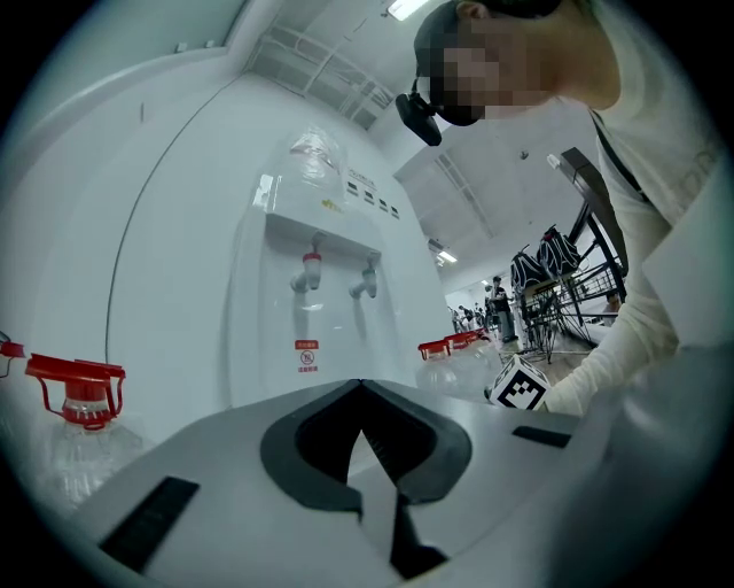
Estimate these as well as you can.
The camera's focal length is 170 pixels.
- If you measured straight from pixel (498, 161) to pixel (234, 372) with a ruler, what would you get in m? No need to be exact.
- About 4.7 metres.
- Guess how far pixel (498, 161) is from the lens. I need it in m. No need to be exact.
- About 2.5 metres.
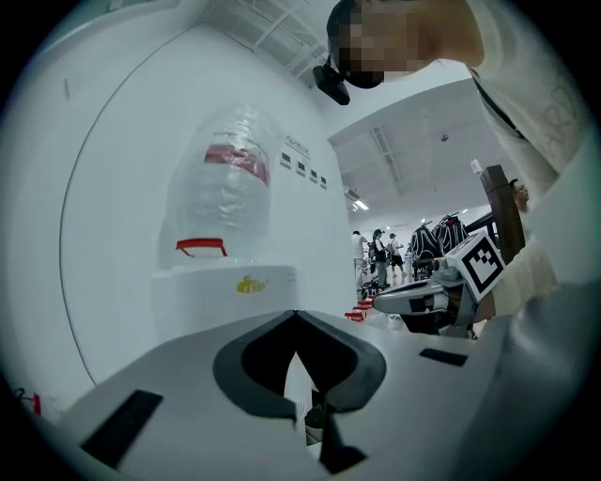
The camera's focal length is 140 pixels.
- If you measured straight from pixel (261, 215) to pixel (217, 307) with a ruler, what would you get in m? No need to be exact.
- About 0.2 metres.
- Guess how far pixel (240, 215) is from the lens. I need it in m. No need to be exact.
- About 0.3 metres.
